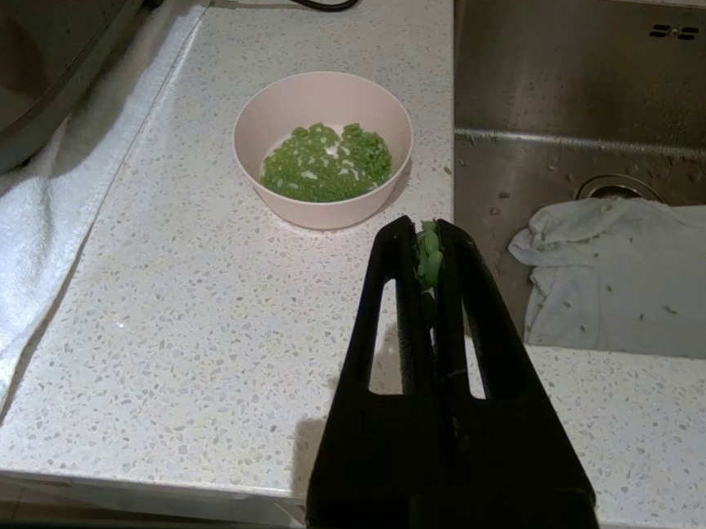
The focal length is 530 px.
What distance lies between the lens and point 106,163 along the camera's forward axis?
378mm

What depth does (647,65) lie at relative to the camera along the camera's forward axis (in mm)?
553

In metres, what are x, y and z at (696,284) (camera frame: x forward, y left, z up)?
(0.539, -0.363, -0.021)

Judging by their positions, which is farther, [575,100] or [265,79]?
[575,100]

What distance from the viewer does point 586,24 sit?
1.727 ft

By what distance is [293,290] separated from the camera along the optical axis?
1.078 feet

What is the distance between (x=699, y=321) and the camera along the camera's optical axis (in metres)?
0.521

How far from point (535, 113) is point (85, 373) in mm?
538

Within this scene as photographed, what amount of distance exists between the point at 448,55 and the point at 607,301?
0.961ft

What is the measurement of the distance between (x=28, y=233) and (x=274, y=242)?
15.8 cm

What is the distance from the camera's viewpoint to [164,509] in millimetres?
303

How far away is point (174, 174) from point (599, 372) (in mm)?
305

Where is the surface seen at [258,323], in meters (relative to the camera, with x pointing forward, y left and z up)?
(0.318, 0.056, -0.035)

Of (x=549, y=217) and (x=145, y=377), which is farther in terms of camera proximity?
(x=549, y=217)

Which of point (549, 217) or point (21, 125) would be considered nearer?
point (21, 125)

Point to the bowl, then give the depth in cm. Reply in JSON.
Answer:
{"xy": [322, 208], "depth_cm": 32.1}

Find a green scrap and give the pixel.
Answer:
(430, 253)

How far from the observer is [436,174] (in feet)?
1.228

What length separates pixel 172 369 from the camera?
303 mm
